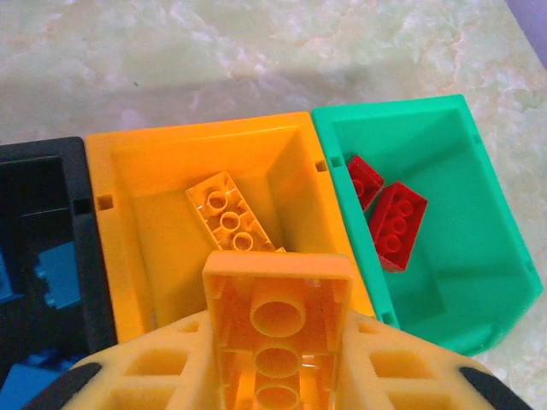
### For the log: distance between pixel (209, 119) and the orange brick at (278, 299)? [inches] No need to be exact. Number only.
9

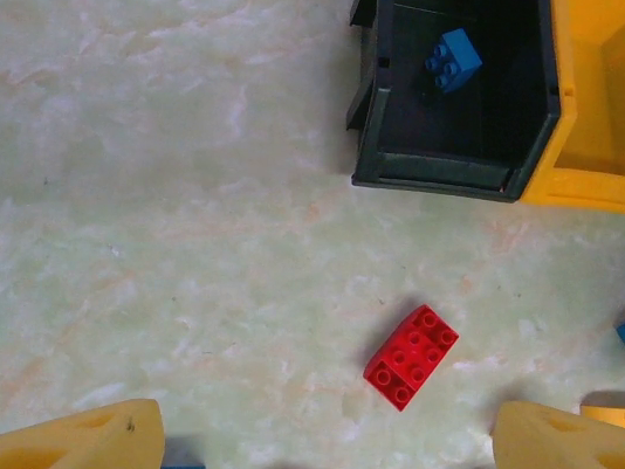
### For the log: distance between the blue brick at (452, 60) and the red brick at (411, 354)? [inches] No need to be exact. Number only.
8

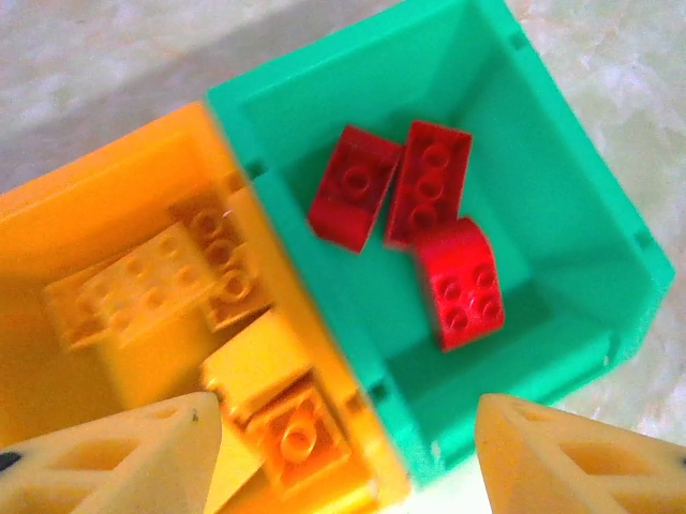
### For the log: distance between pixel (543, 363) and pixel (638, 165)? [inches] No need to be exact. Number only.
6

